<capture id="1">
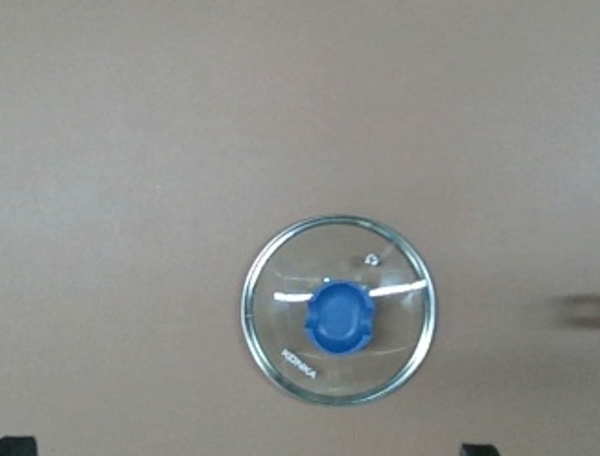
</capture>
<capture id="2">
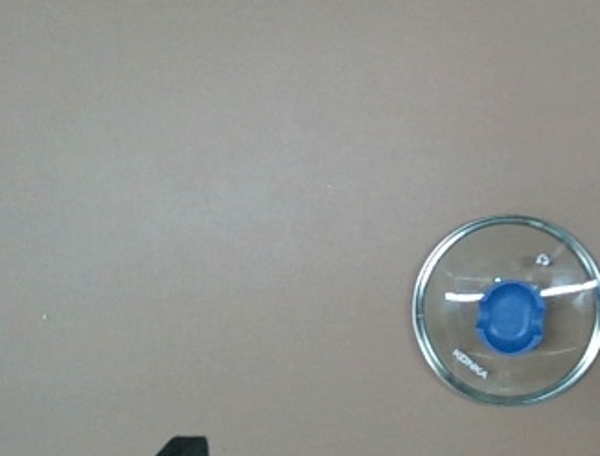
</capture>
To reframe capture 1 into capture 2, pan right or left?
left

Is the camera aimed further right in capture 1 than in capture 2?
yes

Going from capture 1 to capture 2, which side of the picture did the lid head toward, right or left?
right

